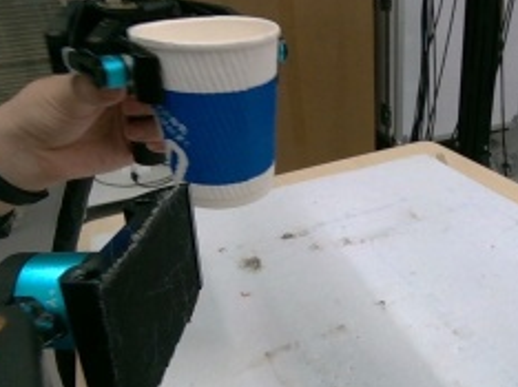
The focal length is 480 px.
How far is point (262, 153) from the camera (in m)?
0.268
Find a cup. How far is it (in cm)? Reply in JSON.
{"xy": [218, 49], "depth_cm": 22.3}
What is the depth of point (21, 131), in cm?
31.4
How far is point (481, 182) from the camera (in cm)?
69.7
